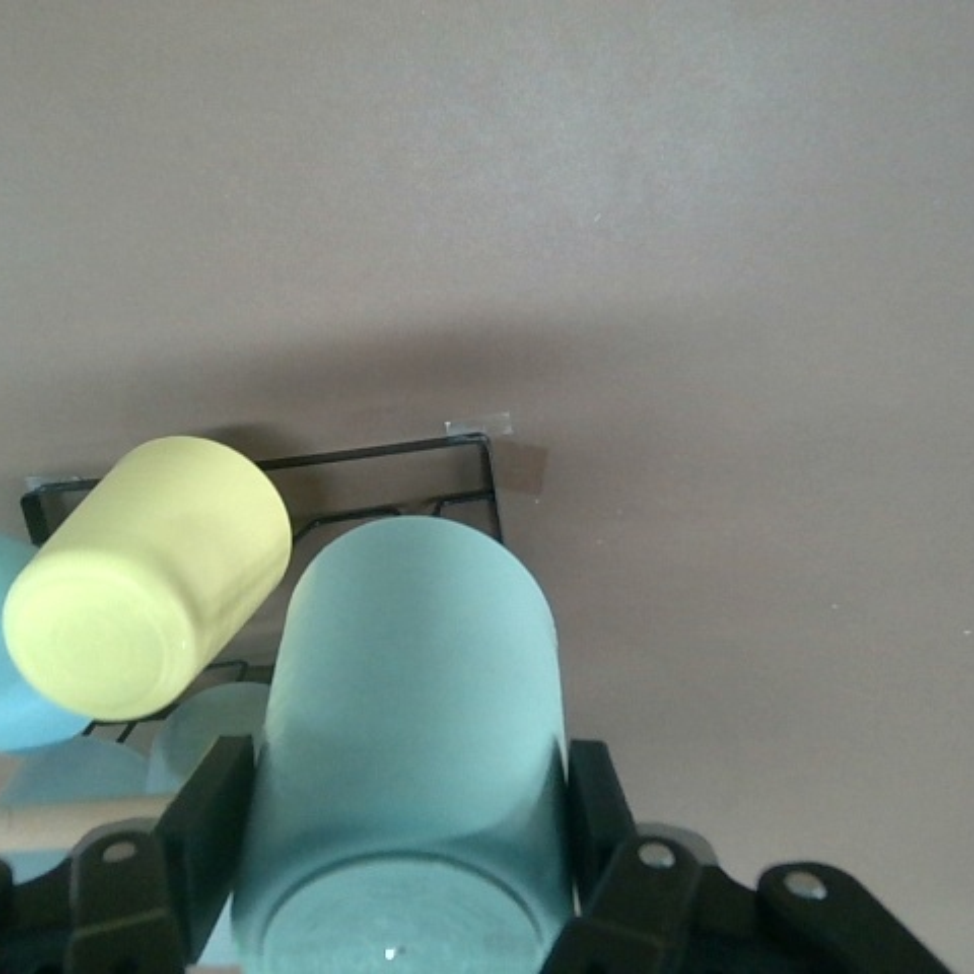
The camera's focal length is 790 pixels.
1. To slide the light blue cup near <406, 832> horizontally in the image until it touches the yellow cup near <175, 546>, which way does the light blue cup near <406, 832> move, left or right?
left
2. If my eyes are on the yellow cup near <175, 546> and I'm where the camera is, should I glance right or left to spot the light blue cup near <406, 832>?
right
